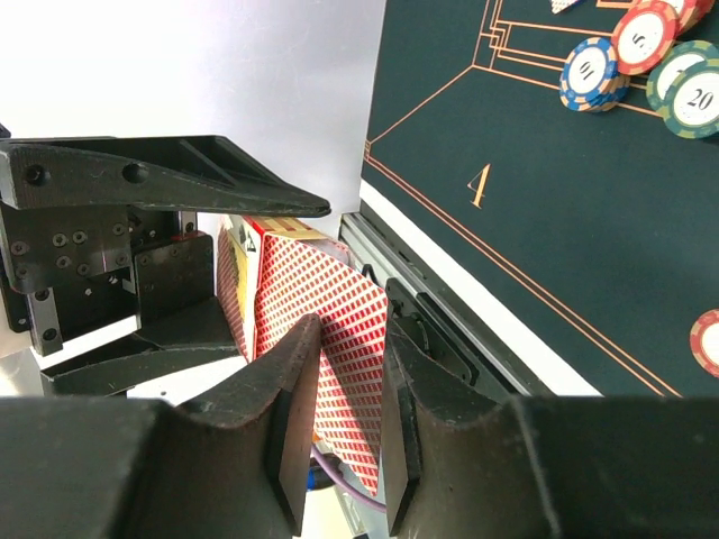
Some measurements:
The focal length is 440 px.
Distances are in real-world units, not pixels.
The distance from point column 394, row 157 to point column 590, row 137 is 29.9 centimeters.
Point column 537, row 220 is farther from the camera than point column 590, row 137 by 5.3 centimeters.
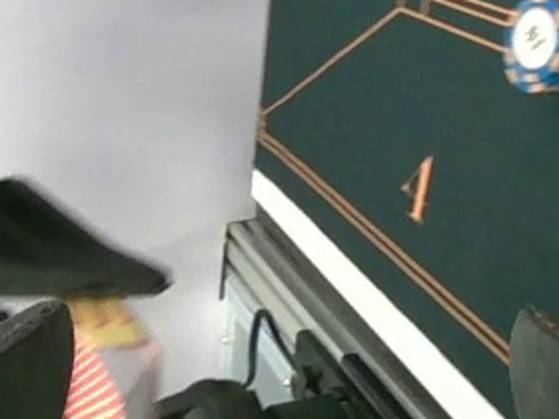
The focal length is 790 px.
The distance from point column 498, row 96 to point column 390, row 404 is 24.4 centimeters.
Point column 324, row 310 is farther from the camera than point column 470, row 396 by 17.7 centimeters.
